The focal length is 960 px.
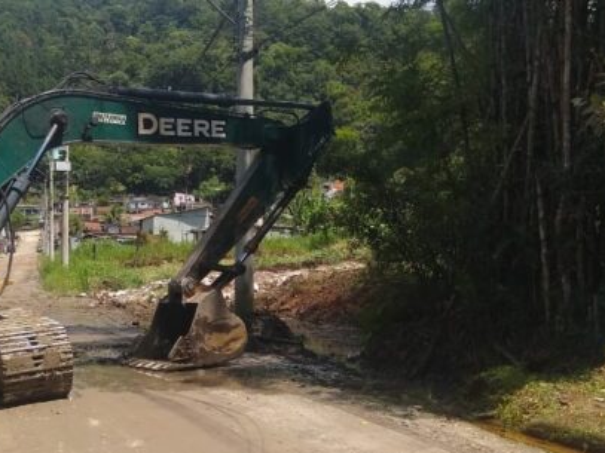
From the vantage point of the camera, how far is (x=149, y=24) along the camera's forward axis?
4309 centimetres

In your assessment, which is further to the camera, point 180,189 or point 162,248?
point 180,189

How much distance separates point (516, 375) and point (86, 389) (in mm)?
4224

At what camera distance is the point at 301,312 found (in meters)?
18.5

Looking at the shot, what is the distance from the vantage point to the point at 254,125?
39.1ft

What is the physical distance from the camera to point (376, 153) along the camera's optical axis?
38.4ft

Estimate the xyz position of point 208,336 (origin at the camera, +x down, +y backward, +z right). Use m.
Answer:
(1.27, -11.13, -1.08)

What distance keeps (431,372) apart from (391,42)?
415cm

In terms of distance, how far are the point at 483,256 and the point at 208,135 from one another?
350cm

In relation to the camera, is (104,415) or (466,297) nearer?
(104,415)

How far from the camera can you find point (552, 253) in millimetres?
10133

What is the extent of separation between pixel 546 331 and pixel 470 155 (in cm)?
221

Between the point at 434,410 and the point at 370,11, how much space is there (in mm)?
5783

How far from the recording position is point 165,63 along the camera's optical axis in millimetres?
28393

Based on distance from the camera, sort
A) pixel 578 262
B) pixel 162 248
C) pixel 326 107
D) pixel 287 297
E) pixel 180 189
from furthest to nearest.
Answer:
pixel 180 189 → pixel 162 248 → pixel 287 297 → pixel 326 107 → pixel 578 262

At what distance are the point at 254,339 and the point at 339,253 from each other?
16.2 m

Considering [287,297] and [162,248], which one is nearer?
[287,297]

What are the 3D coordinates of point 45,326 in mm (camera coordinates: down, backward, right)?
(932, -8977, -2406)

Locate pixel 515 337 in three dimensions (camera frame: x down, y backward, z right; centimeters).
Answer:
(117, -1019, 223)

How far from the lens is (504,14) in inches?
417

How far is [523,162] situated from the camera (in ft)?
34.3

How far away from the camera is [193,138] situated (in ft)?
37.3

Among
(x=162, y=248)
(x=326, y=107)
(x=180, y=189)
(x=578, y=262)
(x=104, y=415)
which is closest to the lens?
(x=104, y=415)
